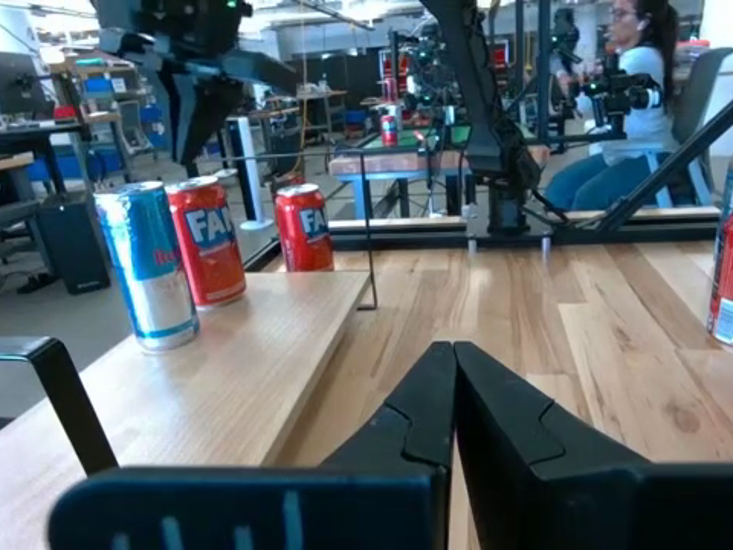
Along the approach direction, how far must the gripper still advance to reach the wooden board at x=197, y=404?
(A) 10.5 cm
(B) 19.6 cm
B
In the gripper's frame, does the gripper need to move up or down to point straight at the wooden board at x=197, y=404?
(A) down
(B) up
A
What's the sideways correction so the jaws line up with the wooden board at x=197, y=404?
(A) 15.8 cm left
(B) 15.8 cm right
A
